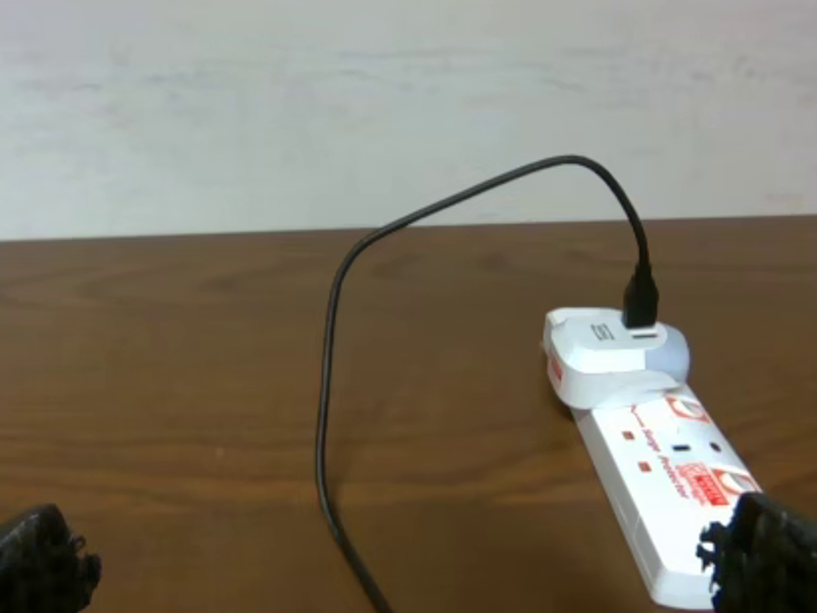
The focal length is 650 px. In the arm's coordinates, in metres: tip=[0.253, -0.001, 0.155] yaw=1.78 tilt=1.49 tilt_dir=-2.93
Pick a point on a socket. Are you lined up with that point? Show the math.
Socket: pixel (654, 468)
Going straight down, the gripper lands: below the image
Offset right in the image ≈ 0.117 m
Offset up in the image ≈ 0.167 m
Image right, in the arm's axes = (cos(yaw), sin(yaw)) = (cos(1.78), sin(1.78)) = (-0.208, 0.978)
Image up, in the arm's axes = (-sin(yaw), cos(yaw)) = (-0.978, -0.208)
Move = offset right × image right + offset up × image up = 0.117 × (-0.208, 0.978) + 0.167 × (-0.978, -0.208) = (-0.188, 0.080) m
Goal = tip + move = (0.253, -0.001) + (-0.188, 0.080) = (0.065, 0.079) m
Length of the move = √((-0.188)² + 0.080²) = 0.204 m
Lined up (within 0.02 m)? 0.204 ≥ 0.02, so no
